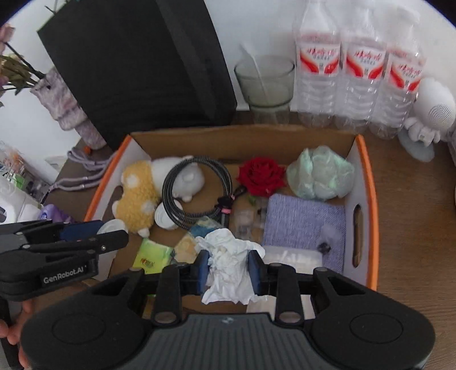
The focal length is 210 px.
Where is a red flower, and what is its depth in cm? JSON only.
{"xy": [260, 175], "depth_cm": 25.4}
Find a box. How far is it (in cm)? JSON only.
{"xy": [230, 144], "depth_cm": 26.8}
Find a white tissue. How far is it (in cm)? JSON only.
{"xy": [228, 279], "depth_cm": 13.1}
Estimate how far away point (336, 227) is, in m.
0.222
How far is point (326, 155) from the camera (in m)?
0.205
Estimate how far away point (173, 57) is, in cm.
18.9
